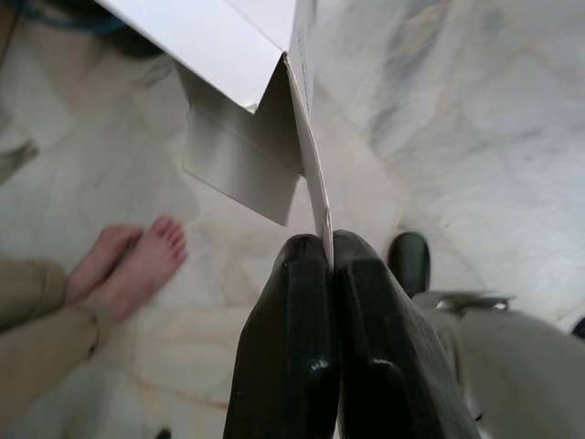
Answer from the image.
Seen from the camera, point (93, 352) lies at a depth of 25.4 in.
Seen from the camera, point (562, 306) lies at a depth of 23.6 in.
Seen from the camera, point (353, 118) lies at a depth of 26.6 in.
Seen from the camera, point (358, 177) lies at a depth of 26.2 in.
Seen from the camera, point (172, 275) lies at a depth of 28.6 in.
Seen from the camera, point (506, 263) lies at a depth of 24.3 in.
